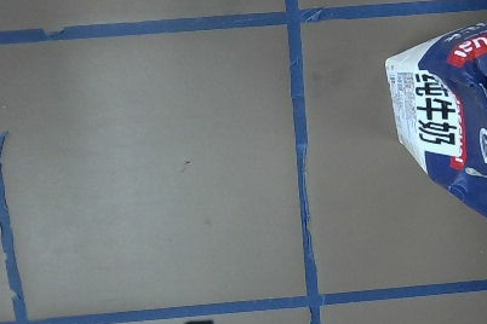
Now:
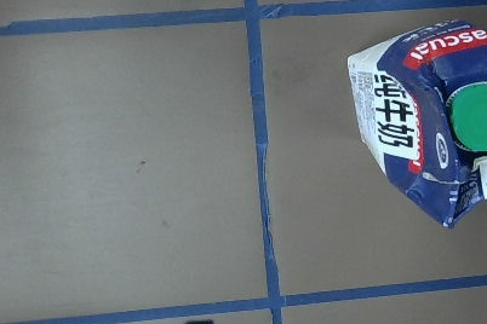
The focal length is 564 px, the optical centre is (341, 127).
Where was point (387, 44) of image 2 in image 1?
[427, 44]
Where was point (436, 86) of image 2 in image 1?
[481, 82]
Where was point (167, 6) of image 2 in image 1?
[212, 11]
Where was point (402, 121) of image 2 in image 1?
[444, 119]
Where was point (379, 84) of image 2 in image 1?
[421, 83]
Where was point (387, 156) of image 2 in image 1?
[428, 154]
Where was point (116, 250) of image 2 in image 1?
[161, 248]
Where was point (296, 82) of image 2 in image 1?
[335, 84]
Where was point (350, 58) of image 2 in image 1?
[388, 60]
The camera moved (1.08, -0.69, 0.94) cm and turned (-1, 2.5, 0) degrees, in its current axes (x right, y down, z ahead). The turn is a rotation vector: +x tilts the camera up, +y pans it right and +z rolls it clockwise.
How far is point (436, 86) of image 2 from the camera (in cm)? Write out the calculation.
Match in image 1: (481, 82)
Lens distortion: small
Corrected for the turn = (481, 82) rotated by (1, -2.5, 0) degrees = (455, 73)
Parallax in x = 455 − 436 = 19 px
Pixels from centre = 455 − 341 = 114 px
Depth = (focal length × move right − pixels from centre × move ahead) / parallax = (564 × 1.08 − 114 × 0.94) / 19 = (609.12 − 107.16) / 19 = 501.96 / 19 = 26.4 cm
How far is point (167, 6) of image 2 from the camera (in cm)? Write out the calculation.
Match in image 1: (212, 11)
Lens distortion: small
Corrected for the turn = (212, 11) rotated by (1, -2.5, 0) degrees = (185, -1)
Parallax in x = 185 − 167 = 18 px
Pixels from centre = 185 − 341 = -156 px
Depth = (focal length × move right − pixels from centre × move ahead) / parallax = (564 × 1.08 − (-156) × 0.94) / 18 = (609.12 − (-146.64)) / 18 = 755.76 / 18 = 42.0 cm
